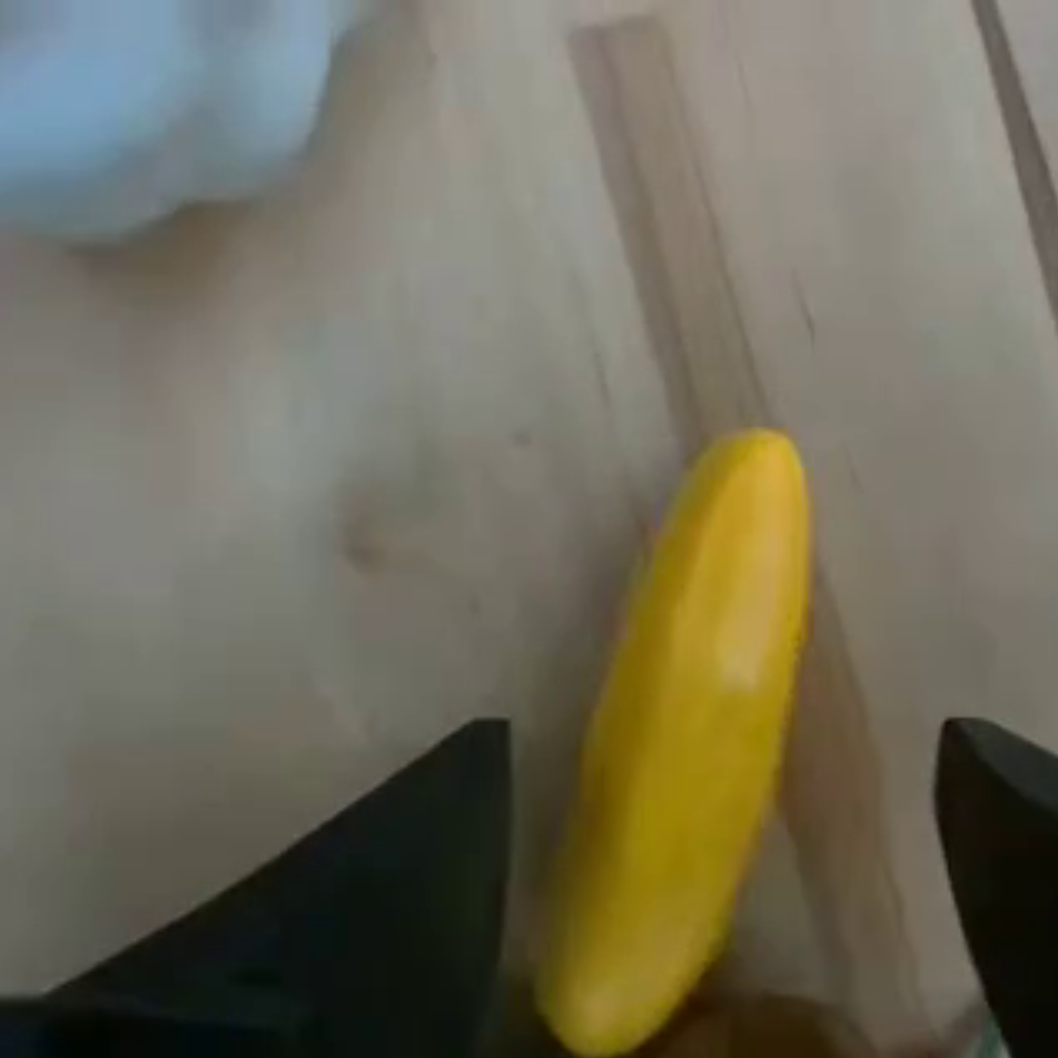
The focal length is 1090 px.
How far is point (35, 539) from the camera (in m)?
0.11
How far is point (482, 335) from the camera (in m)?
0.11
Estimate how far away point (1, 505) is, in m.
0.11
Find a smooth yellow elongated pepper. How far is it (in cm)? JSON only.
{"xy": [689, 732], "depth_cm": 10.0}
